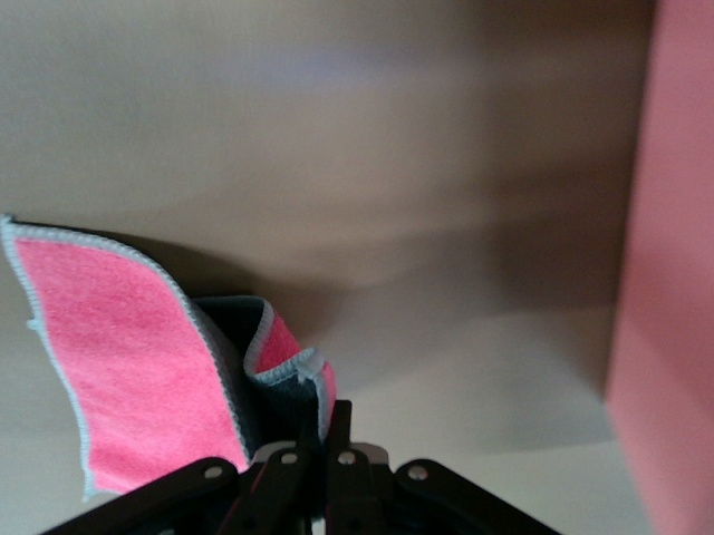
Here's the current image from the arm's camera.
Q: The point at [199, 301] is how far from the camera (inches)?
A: Approximately 7.8 in.
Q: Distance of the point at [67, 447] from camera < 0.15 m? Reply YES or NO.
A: NO
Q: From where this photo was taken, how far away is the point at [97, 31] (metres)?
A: The depth is 0.137 m.
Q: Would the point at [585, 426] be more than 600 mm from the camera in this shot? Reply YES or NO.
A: NO
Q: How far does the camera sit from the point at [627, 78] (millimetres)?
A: It's 144 mm away.
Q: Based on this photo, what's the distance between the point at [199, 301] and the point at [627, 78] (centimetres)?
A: Straight line: 19.0 cm.
